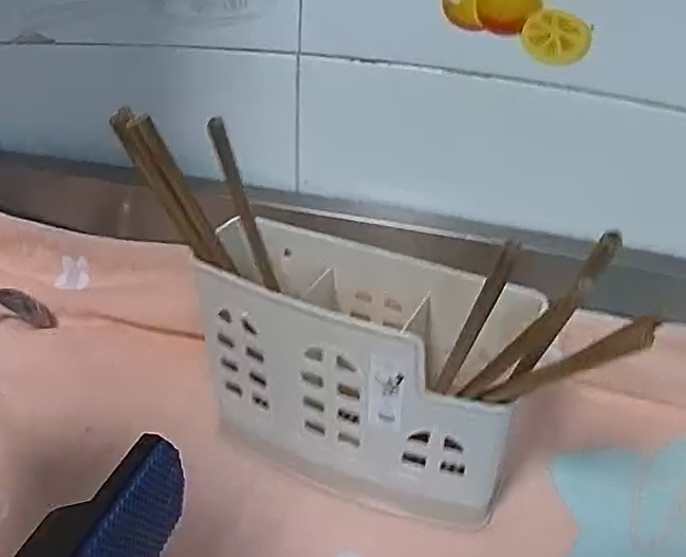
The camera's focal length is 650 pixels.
- Which is nearer to the camera, would you say: the surface at [627, 239] or the surface at [408, 461]?
- the surface at [408, 461]
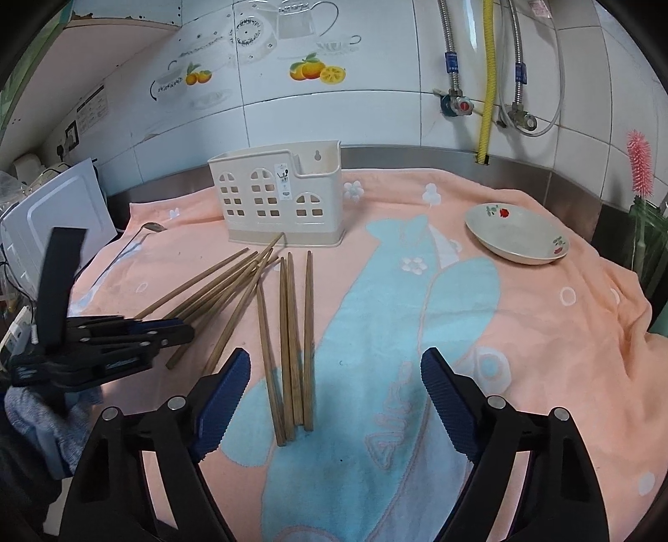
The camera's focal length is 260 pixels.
- Which is nearer to the camera, would you say: the surface at [283, 242] or the surface at [381, 215]?
- the surface at [283, 242]
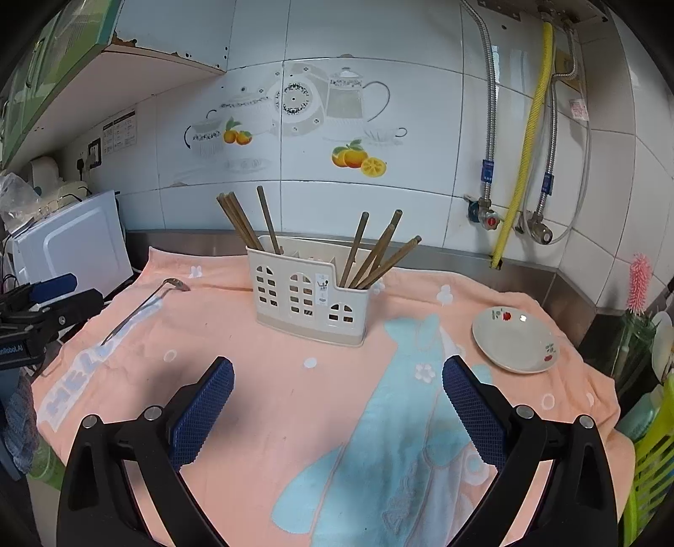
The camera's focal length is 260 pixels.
- Which is nearer to the camera, would you say: the surface at [452, 94] or the surface at [242, 164]?
- the surface at [452, 94]
